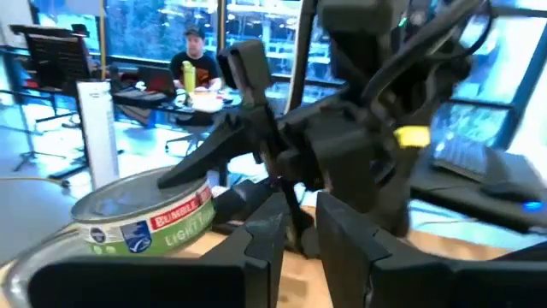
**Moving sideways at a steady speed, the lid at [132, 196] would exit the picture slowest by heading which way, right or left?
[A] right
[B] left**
A

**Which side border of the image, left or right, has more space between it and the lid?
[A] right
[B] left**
A

